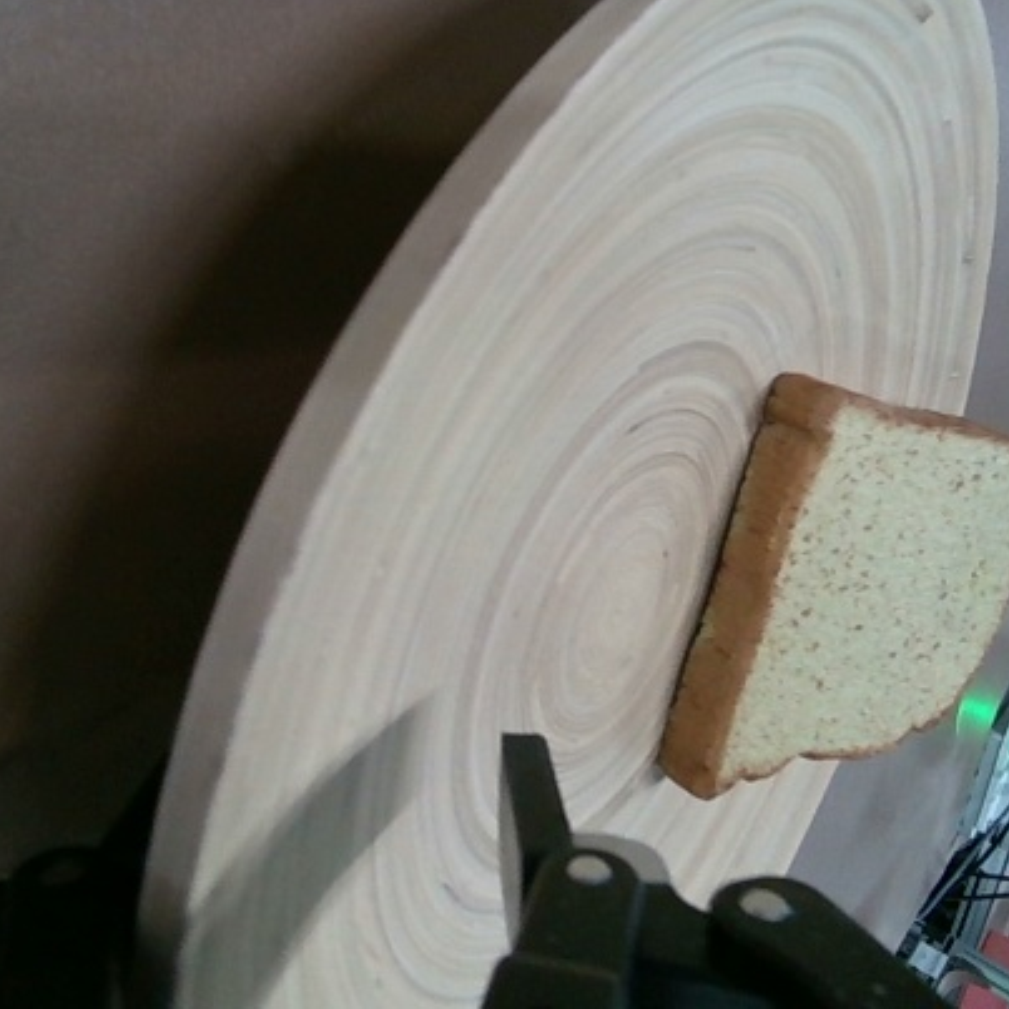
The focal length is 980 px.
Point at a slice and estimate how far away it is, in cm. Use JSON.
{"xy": [879, 533], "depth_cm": 26.7}
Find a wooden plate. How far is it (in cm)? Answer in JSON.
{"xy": [734, 186], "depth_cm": 18.8}
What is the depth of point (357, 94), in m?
0.14
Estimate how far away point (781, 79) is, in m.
0.17
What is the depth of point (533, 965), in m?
0.09
